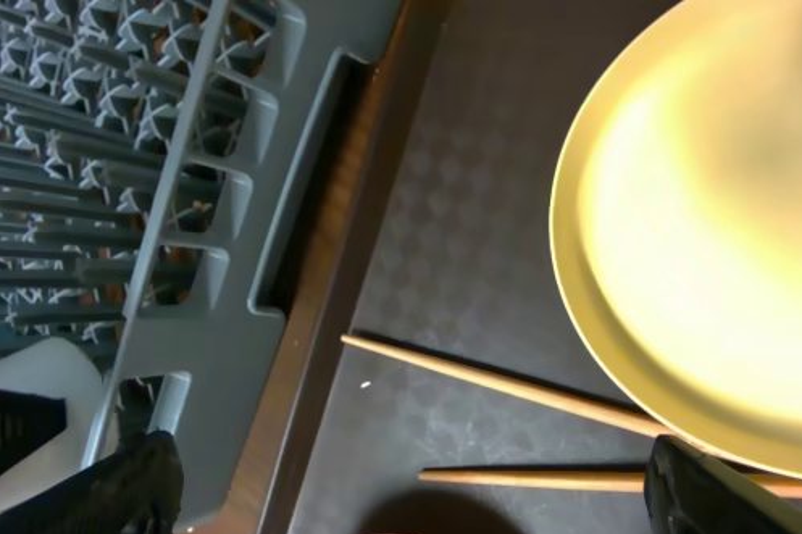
> From the wrist camera view, is the plate located at (x=739, y=196) on the gripper's left side?
[A] Yes
[B] No
[B]
> From the wrist camera view, is the dish rack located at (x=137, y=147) on the gripper's left side?
[A] No
[B] Yes
[B]
> From the end effector's own viewpoint, up or down to point at the plate located at (x=739, y=196)?
[A] down
[B] up
[B]
> What is the forward (approach-axis) distance from the jaw tips to the plate located at (x=739, y=196)?
[A] 82 mm
[B] 131 mm
[C] 208 mm
[D] 51 mm
[B]
